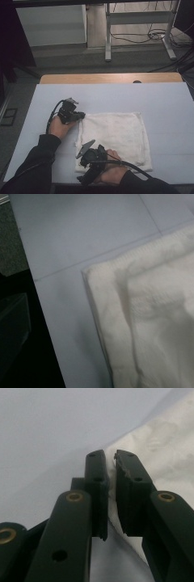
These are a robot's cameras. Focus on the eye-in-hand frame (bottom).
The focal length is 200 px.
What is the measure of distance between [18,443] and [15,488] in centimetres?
2.6

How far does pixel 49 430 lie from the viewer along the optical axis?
0.381ft

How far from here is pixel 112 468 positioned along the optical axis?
0.10 meters

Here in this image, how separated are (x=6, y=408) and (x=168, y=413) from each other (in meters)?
0.10

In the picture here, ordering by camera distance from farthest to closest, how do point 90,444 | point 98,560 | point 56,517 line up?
point 90,444, point 98,560, point 56,517

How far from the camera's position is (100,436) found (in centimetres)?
11.9

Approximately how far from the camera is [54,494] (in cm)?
10.4

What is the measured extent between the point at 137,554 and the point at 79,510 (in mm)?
49

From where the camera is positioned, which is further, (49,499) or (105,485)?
(49,499)

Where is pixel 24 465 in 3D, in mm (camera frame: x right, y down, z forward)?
(-39, -10, 107)

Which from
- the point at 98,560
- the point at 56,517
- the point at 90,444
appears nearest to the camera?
the point at 56,517

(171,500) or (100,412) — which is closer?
(171,500)

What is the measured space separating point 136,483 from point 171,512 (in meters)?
0.02

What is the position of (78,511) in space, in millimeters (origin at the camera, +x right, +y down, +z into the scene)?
(-6, 9, 70)

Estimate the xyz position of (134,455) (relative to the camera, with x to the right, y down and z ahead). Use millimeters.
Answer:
(19, -15, 101)

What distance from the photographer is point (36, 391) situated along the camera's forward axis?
0.12 meters

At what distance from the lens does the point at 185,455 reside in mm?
110

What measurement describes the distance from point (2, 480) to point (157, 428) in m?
0.09

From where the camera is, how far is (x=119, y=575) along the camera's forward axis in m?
0.10

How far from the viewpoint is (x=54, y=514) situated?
0.07 metres

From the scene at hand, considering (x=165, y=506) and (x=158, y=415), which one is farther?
(x=158, y=415)

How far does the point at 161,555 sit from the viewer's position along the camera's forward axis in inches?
2.83

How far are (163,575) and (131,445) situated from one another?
0.221 ft
